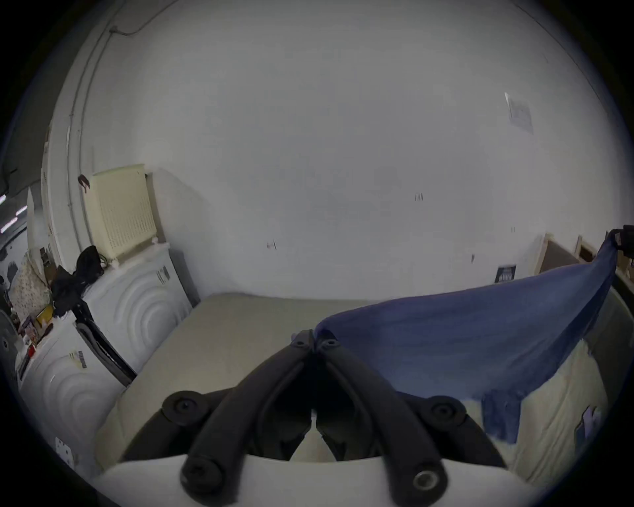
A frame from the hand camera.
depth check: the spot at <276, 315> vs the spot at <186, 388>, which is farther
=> The spot at <276, 315>.
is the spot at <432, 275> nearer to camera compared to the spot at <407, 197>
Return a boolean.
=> False
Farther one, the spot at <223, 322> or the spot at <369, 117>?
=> Farther: the spot at <223, 322>
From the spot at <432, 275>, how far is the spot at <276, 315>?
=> The distance is about 0.747 meters.
